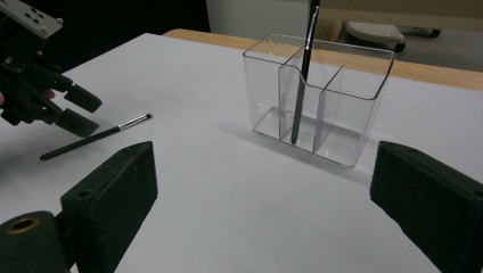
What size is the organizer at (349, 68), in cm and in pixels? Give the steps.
True size ≈ 12.5 cm
Edges: (245, 67), (375, 111)
Apparent size = sqrt((375 - 245)^2 + (111 - 67)^2) = 137 px
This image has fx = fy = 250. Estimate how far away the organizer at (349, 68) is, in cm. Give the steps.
Distance = focal length * true size / apparent size = 250 * 12.5 / 137 = 22.8 cm
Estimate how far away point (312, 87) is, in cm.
21.5
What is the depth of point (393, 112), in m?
0.306
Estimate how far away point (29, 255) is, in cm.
4.7
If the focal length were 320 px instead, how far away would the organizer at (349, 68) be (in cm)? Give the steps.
Distance = focal length * true size / apparent size = 320 * 12.5 / 137 = 29.2 cm
